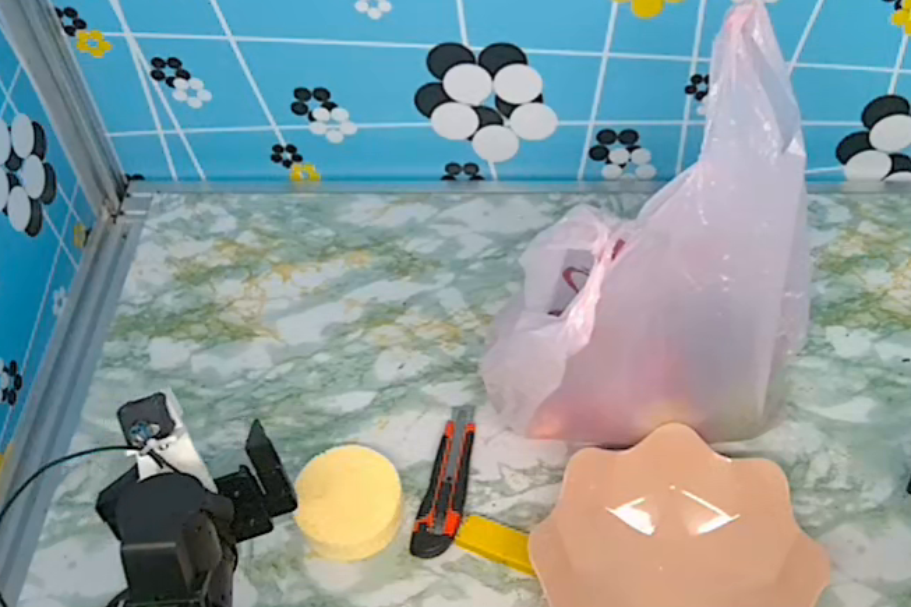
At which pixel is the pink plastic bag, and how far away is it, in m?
(675, 311), 0.901 m
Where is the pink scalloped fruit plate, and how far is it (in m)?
(673, 567), 0.927 m
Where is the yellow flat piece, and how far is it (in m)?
(487, 539), 0.938 m
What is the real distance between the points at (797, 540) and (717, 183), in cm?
31.9
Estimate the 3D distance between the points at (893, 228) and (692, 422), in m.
0.412
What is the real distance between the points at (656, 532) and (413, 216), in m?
0.477
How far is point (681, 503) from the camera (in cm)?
95.3
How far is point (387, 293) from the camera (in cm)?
114.0
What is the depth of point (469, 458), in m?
1.000
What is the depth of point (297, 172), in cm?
126.2
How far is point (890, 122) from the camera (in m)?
1.198
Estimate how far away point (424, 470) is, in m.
0.991
